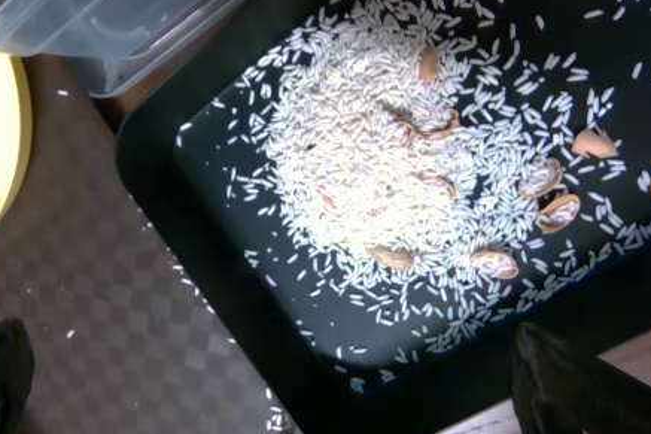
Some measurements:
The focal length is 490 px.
lateral correction for the black tray at (x=650, y=285) = right
end effector to the black tray at (x=650, y=285) axial = 8 centimeters
